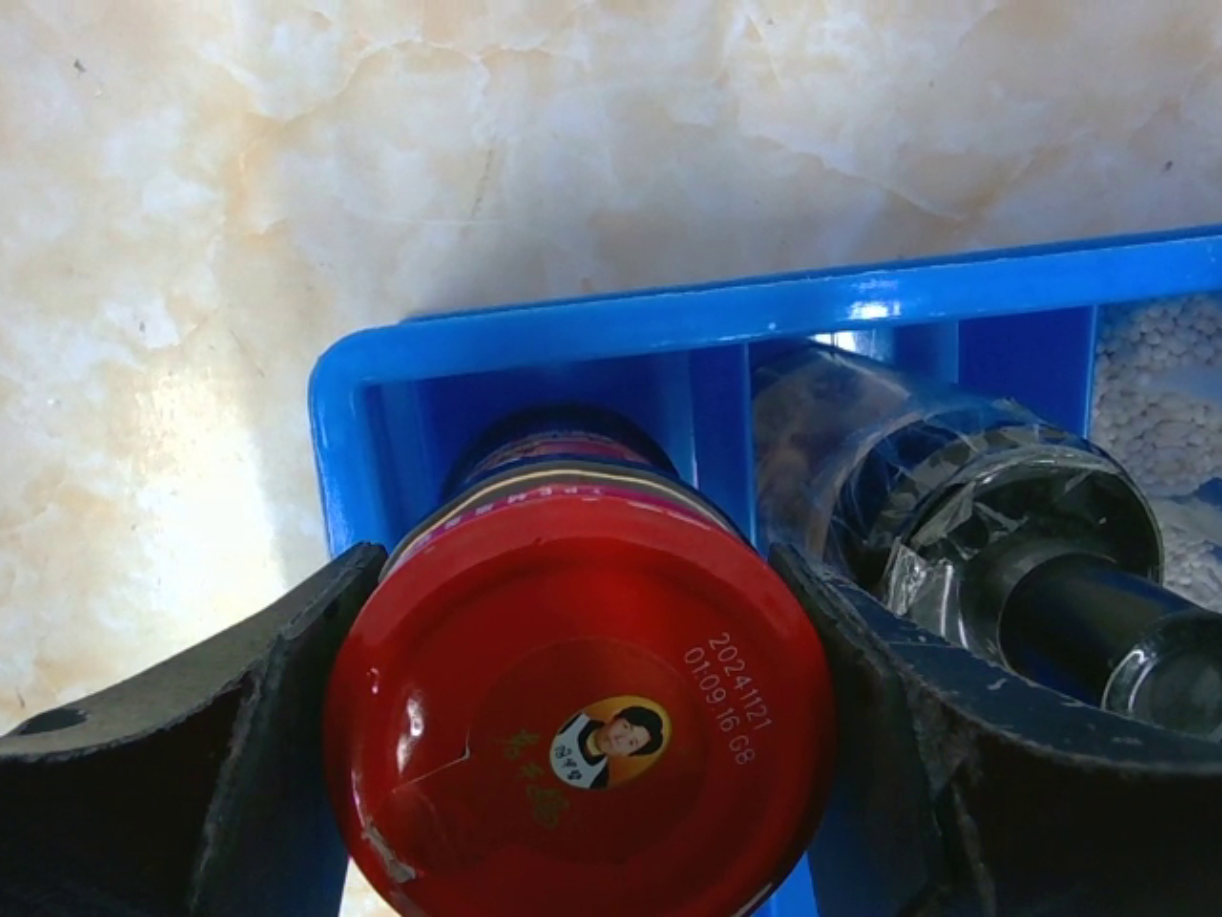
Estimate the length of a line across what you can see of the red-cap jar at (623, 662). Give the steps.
Real span ~ 6.2 cm
Endpoints: (337, 662), (823, 662)
Span in pixels = 823 - 337 = 486 px
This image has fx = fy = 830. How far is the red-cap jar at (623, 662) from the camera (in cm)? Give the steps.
Distance = focal length * real span / span in pixels = 830 * 6.2 / 486 = 10.6 cm
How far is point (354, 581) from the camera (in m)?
0.121
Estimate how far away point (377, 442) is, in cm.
16.4
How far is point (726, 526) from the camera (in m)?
0.117
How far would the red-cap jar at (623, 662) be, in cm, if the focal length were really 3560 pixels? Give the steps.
Distance = focal length * real span / span in pixels = 3560 * 6.2 / 486 = 45.4 cm
